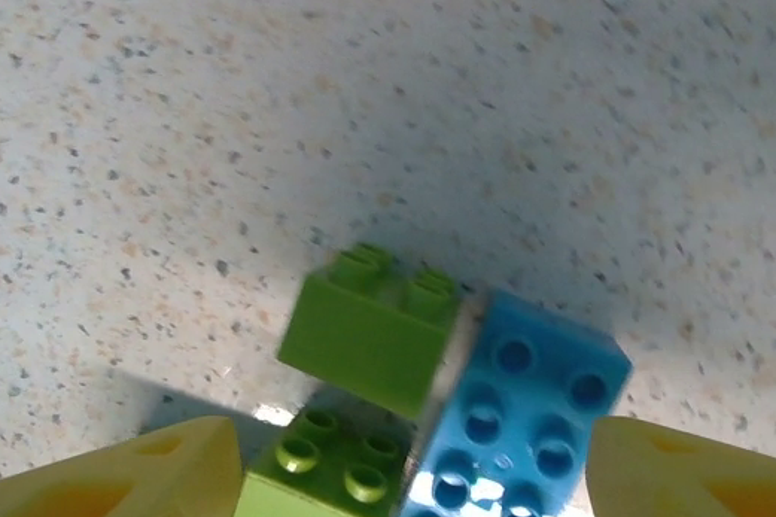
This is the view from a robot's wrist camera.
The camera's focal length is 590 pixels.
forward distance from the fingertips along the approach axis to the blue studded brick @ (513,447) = 22 millimeters
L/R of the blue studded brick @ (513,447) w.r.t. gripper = right
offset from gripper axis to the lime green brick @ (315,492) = 20 millimeters to the left and 30 millimeters down
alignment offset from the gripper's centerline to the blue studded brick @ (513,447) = 22 millimeters to the right and 24 millimeters down
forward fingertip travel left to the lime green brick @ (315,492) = 16 millimeters
